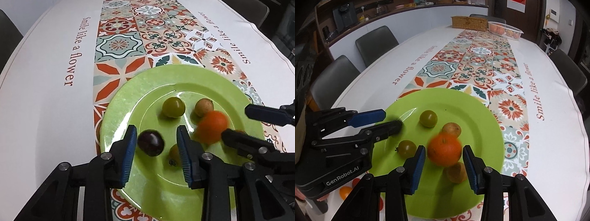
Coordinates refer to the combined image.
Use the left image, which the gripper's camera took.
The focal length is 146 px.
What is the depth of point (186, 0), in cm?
52.3
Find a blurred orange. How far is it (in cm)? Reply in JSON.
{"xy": [213, 127], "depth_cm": 14.8}
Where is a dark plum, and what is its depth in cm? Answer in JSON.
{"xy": [150, 142], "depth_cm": 14.6}
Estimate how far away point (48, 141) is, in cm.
15.3
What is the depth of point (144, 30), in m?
0.328
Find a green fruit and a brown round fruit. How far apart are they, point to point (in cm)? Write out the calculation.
Green fruit: at (174, 108), depth ≈ 17.4 cm
Brown round fruit: at (204, 107), depth ≈ 17.6 cm
Gap in the image plane ≈ 3.9 cm
Depth gap = 17.6 − 17.4 = 0.2 cm
Distance = √(gap in the image plane² + depth gap²) = √(3.9² + 0.2²) = 3.9 cm
